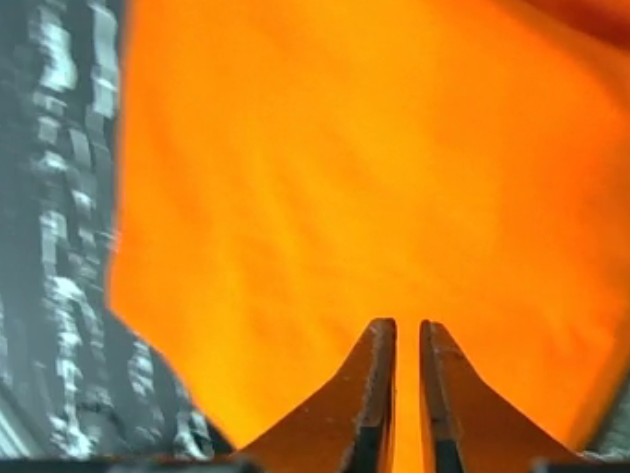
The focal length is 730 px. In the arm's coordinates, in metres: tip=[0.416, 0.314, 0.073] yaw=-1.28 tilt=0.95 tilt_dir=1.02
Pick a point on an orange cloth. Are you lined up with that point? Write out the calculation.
Orange cloth: pixel (473, 128)
Spot straight below the gripper: (517, 294)
Gap right in the picture: about -0.010 m
Gap up in the picture: about 0.040 m
Picture right, in the arm's axes = (cos(yaw), sin(yaw)) = (cos(-1.28), sin(-1.28)) = (0.287, -0.958)
Picture up, in the arm's axes = (-sin(yaw), cos(yaw)) = (0.958, 0.287)
Move = gap right * picture right + gap up * picture up = -0.010 * (0.287, -0.958) + 0.040 * (0.958, 0.287) = (0.035, 0.021) m
Goal = tip + move = (0.416, 0.314) + (0.035, 0.021) = (0.451, 0.335) m
Length of the move = sqrt(0.035^2 + 0.021^2) = 0.041 m
Lined up (within 0.02 m)? 0.041 >= 0.02, so no
